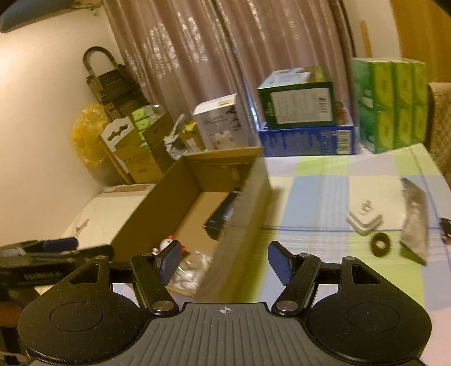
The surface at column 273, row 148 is 30mm above the work surface.
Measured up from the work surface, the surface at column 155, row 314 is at 281mm.
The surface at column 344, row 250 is 0mm above the work surface.
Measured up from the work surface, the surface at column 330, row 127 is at 86mm.
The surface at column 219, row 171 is 72mm above the work surface.
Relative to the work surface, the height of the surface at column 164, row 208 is 74mm.
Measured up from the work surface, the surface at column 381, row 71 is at 233mm.
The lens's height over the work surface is 333mm.
